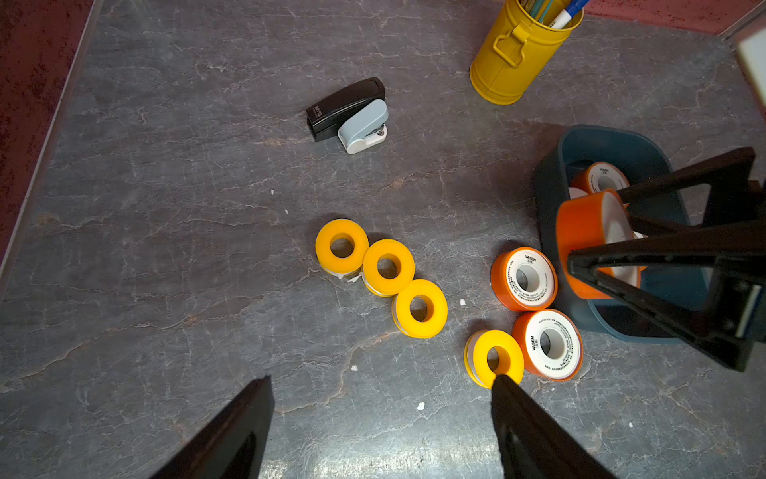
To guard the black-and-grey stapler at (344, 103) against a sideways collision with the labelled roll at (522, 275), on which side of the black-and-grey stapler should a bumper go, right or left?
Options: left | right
right
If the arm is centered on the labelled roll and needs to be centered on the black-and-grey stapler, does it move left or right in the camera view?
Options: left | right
left
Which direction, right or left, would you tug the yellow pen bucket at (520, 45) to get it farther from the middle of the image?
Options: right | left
right
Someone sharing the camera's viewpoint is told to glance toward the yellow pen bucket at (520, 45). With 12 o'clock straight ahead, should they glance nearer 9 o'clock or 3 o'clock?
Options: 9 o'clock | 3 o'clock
3 o'clock
